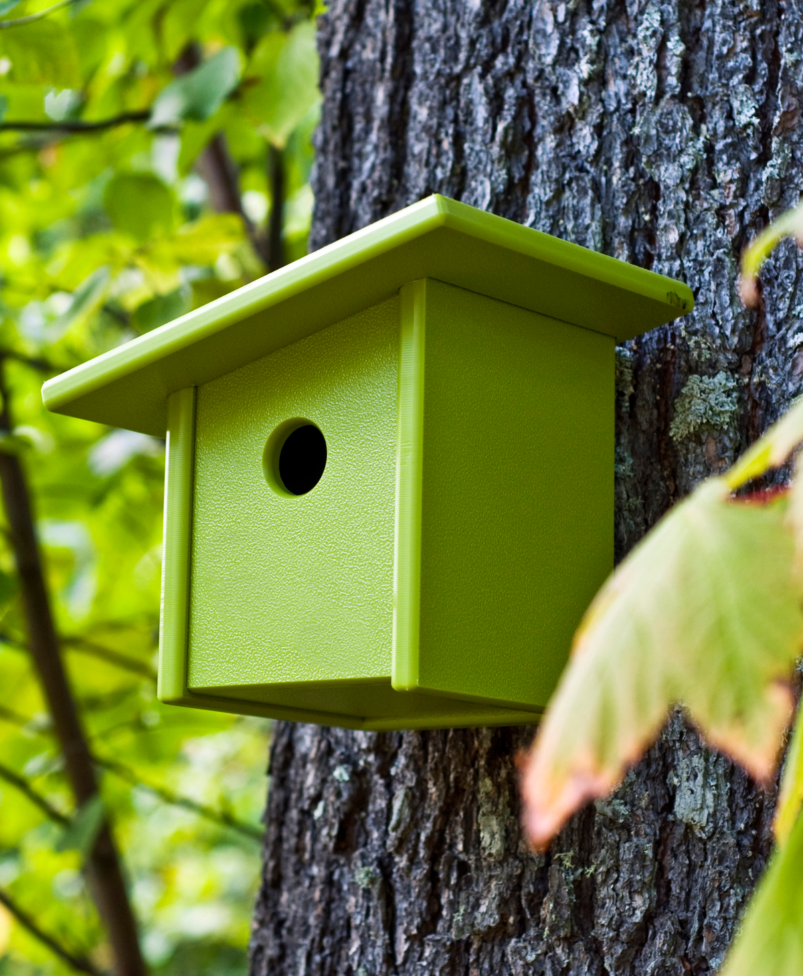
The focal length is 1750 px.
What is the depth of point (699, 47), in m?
0.736
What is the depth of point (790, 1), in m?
0.723
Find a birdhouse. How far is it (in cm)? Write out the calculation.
Location: (385, 470)
Edge pixels: (170, 699), (585, 250)
Size in pixels = √((585 − 170)² + (699 − 250)²) = 611 px
True size ≈ 23.4 cm
Depth = focal length × true size / size in pixels = 1750 × 23.4 / 611 = 67.0 cm
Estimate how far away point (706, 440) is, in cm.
69.9
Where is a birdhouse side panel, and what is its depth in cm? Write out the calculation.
Location: (508, 493)
Edge pixels: (502, 701), (517, 308)
Size in pixels = √((517 − 502)² + (701 − 308)²) = 393 px
True size ≈ 14.8 cm
Depth = focal length × true size / size in pixels = 1750 × 14.8 / 393 = 65.9 cm
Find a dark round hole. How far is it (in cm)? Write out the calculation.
Location: (302, 460)
Edge pixels: (295, 494), (310, 424)
Size in pixels = √((310 − 295)² + (494 − 424)²) = 72 px
True size ≈ 3.1 cm
Depth = focal length × true size / size in pixels = 1750 × 3.1 / 72 = 75.3 cm
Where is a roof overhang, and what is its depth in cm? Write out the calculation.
Location: (359, 288)
Edge pixels: (42, 390), (681, 283)
Size in pixels = √((681 − 42)² + (390 − 283)²) = 648 px
True size ≈ 24.7 cm
Depth = focal length × true size / size in pixels = 1750 × 24.7 / 648 = 66.7 cm
